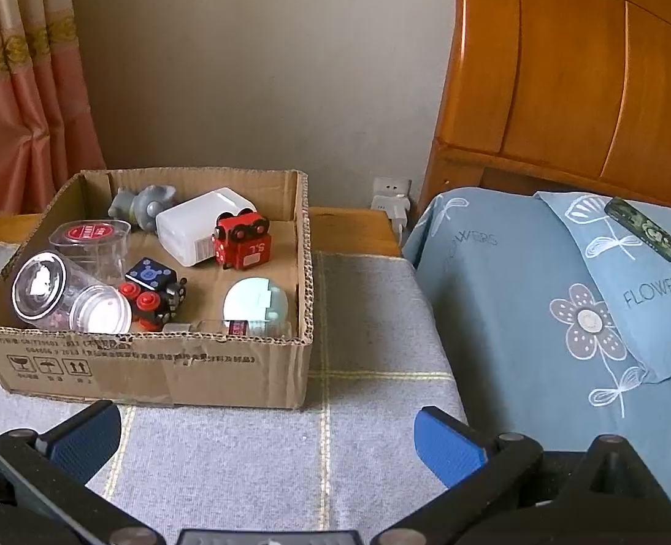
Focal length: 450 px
Does point (195, 499) fall at a range of less than 15 centimetres from the camera?
[a] No
[b] Yes
-> a
For this image, determine the depth of point (271, 69).
[a] 192.3 centimetres
[b] 414.0 centimetres
[c] 41.5 centimetres
[d] 89.3 centimetres
-> d
How much more distant than point (545, 347) is point (485, 75)?
[a] 22.9 centimetres
[b] 16.1 centimetres
[c] 32.7 centimetres
-> b
